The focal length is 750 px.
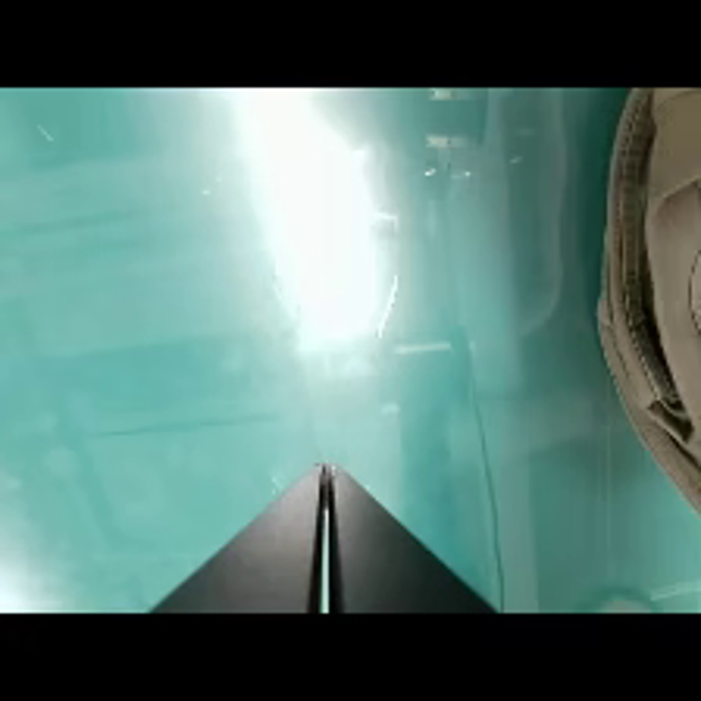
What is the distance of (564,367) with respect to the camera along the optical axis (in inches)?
13.65

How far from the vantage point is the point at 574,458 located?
14.63 inches

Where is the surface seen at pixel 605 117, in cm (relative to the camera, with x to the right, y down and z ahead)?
(10.9, -9.6, 29.4)

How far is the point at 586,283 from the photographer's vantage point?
12.81 inches

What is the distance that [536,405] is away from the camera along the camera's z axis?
0.36 meters

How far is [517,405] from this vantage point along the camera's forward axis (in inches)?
14.14

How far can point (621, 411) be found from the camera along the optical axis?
35.5 centimetres

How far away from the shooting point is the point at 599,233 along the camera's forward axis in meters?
0.31

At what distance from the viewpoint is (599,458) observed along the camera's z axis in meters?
0.37

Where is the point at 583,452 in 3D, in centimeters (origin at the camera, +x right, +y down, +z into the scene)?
(12.6, 4.4, 36.9)

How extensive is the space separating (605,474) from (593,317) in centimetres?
8.8

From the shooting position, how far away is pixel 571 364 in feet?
1.13

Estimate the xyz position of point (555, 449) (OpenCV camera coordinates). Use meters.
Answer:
(0.112, 0.043, 0.370)
